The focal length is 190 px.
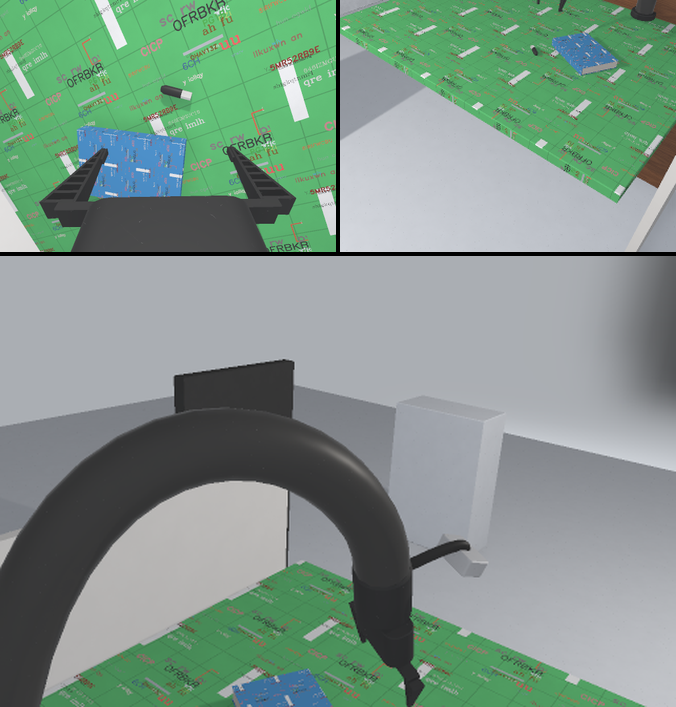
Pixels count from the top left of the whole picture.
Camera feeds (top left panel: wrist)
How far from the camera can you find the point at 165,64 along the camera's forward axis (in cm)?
28.4

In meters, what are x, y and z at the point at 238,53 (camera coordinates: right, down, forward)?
(0.097, -0.100, 0.261)

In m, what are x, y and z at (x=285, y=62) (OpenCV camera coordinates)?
(0.157, -0.084, 0.253)

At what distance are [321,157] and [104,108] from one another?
1.125 ft

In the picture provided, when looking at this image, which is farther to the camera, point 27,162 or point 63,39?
point 27,162

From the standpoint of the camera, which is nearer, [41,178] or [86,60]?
[86,60]

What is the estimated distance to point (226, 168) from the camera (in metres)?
0.31

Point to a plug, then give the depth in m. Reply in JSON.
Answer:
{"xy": [176, 92], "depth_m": 0.278}

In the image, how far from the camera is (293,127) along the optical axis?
27.1 centimetres

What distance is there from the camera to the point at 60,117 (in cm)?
34.4

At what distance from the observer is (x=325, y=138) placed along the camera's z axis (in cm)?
26.7

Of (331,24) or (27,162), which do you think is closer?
(331,24)

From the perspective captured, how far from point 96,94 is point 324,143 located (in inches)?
14.00

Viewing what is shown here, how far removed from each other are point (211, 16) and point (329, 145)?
0.802 feet

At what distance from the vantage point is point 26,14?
1.003 feet

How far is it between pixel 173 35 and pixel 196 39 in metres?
0.03

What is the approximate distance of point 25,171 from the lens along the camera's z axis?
395mm

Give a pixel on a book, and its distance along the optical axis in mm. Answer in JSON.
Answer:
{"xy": [134, 162], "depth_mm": 310}

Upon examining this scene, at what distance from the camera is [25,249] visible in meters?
0.48
